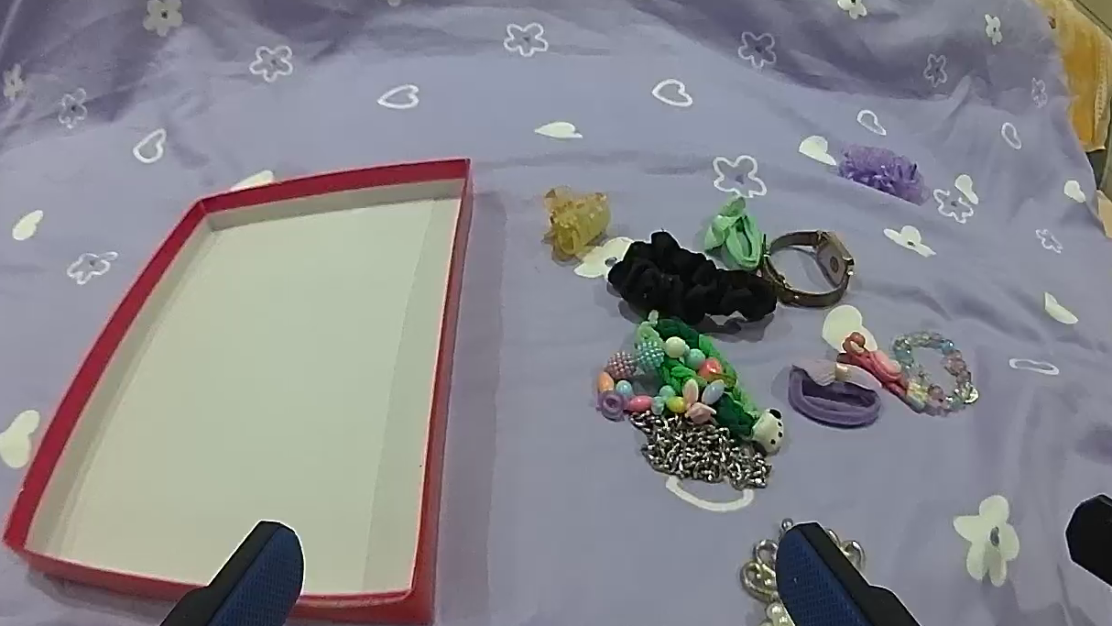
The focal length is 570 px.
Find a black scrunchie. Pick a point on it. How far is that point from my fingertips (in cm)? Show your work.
Where the fingertips would meet: at (539, 514), depth ≈ 13.1 cm
Black scrunchie: at (665, 278), depth ≈ 28.6 cm
Ahead = object depth - fingertip depth = 28.6 - 13.1 = 15.5 cm
Right of the fingertips ≈ 6.5 cm
Down from the fingertips ≈ -8.0 cm
Distance = √(ahead² + right² + down²) = √(15.5² + 6.5² + (-8.0)²) = 18.6 cm
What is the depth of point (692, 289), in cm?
28.5
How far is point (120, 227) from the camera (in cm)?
34.6
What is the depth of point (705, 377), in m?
0.25
